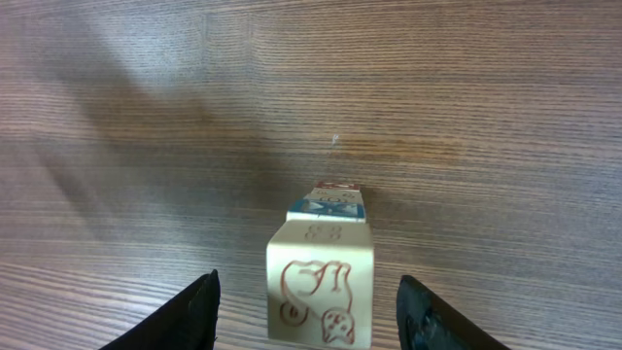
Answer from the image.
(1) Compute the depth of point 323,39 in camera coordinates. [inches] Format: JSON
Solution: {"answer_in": 9}
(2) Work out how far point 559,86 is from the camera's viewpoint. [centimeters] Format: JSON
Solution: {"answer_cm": 21}
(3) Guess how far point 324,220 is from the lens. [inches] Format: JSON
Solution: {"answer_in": 5}
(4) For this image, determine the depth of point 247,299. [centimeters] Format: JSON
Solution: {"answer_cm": 26}
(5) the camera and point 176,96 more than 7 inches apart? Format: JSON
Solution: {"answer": true}
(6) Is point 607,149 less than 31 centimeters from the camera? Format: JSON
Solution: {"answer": true}
